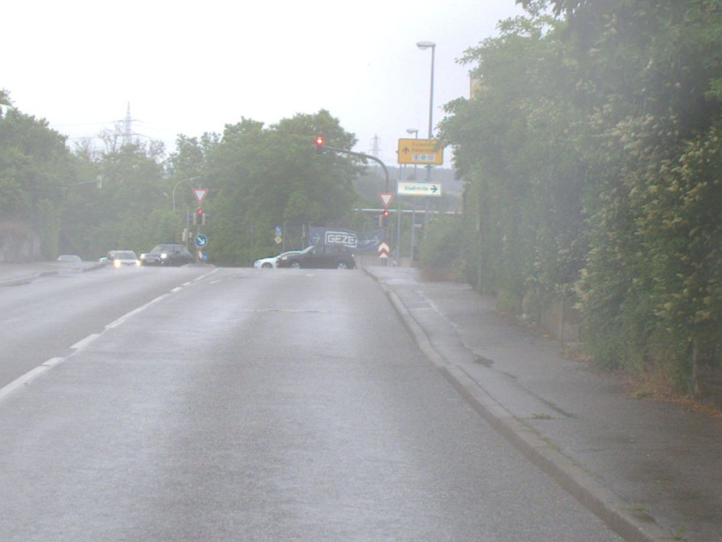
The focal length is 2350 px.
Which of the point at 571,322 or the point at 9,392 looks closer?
the point at 9,392

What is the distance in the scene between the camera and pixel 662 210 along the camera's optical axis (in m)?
20.5

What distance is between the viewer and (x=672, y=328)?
63.3 feet

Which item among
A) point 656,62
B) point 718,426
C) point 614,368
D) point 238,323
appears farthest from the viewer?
point 238,323

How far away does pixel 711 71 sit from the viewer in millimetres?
17535

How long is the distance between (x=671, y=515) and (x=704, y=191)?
266 inches

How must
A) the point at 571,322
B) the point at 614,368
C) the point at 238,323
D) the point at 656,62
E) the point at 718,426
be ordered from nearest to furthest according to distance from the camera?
the point at 718,426 < the point at 656,62 < the point at 614,368 < the point at 571,322 < the point at 238,323

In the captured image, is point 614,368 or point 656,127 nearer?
point 656,127

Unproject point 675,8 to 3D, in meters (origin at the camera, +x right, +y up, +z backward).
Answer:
(2.49, 2.06, -18.73)

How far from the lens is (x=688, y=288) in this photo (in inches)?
706

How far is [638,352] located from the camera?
20.8 meters

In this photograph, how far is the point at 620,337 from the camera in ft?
69.6

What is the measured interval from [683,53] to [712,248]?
63.9 inches

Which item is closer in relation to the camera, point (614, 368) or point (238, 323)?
point (614, 368)

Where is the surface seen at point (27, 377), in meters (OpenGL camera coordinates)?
(-2.87, -0.91, -20.11)

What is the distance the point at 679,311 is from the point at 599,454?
422 centimetres

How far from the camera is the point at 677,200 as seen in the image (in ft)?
59.6

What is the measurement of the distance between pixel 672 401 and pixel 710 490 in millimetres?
5574

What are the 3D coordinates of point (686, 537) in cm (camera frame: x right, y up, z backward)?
(142, -115, -1038)

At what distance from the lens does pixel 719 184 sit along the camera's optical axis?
17.5m

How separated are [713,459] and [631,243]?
853 centimetres

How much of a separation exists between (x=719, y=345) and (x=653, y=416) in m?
1.25

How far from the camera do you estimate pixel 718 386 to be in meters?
17.3
